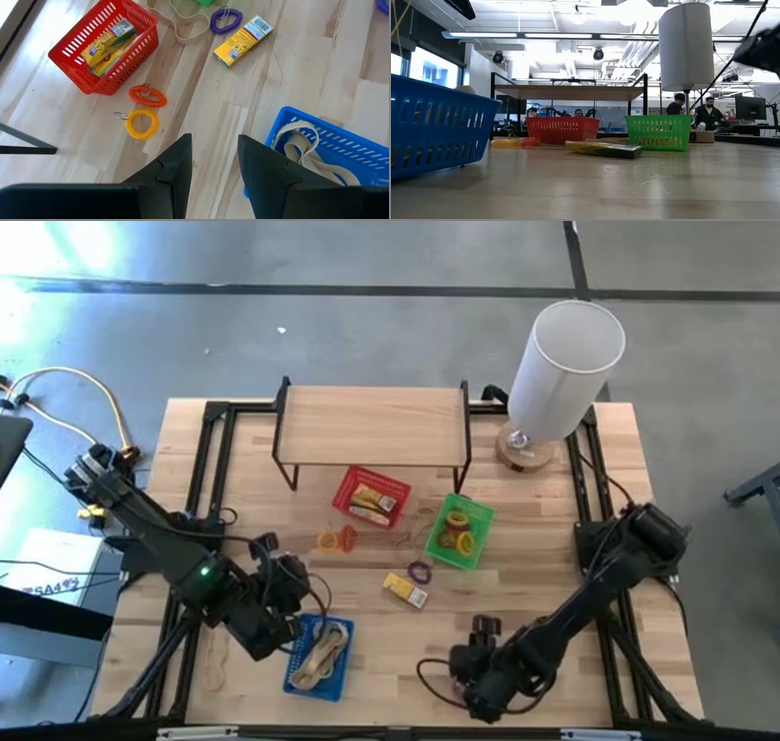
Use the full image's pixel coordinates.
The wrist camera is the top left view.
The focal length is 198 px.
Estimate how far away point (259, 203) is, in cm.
7.7
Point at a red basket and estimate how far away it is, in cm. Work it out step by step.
Position in the image: (79, 42)
Edges: (82, 18), (135, 70)
Size in the image = √((135 − 82)² + (70 − 18)²) = 74 px
True size ≈ 11.8 cm
Distance from the camera = focal length × true size / size in the image = 198 × 11.8 / 74 = 31.6 cm
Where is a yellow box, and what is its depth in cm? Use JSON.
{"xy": [242, 41], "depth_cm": 30.5}
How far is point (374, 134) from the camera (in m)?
0.255
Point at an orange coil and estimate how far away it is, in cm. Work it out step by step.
Position in the image: (148, 96)
Edges: (129, 89), (166, 101)
Size in the image = √((166 − 129)² + (101 − 89)²) = 39 px
True size ≈ 6.5 cm
Distance from the camera = focal length × true size / size in the image = 198 × 6.5 / 39 = 33.0 cm
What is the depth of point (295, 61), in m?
0.299
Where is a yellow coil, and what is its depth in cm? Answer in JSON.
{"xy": [141, 123], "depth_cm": 31.3}
